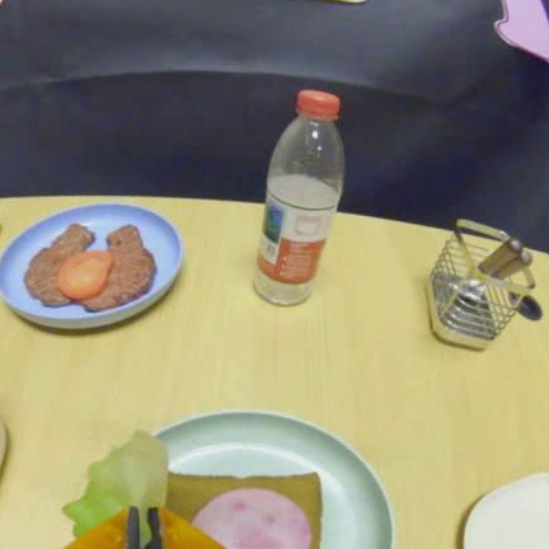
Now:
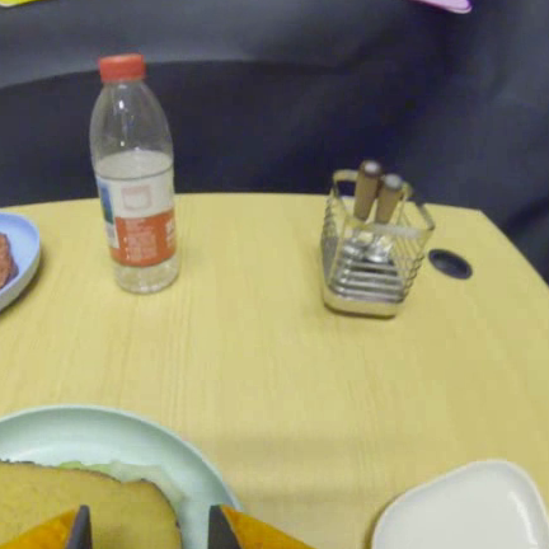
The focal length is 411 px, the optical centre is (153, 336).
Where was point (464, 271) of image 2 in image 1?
[536, 313]
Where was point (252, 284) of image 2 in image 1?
[373, 305]
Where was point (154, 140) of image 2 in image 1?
[331, 176]
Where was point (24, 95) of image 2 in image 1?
[147, 86]
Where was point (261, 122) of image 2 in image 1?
[370, 144]
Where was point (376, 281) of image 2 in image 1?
[476, 320]
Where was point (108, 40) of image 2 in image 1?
[236, 43]
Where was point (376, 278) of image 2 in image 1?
[476, 317]
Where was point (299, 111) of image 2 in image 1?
[405, 138]
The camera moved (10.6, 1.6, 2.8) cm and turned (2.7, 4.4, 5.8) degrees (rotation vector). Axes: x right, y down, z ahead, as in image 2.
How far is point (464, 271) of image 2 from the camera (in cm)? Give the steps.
Same point in image 1: (536, 313)
Lens distortion: too large to triangulate
Estimated depth ~ 37.0 cm
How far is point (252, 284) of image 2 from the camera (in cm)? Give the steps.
Same point in image 1: (373, 305)
Lens distortion: too large to triangulate
Estimated depth ~ 38.5 cm
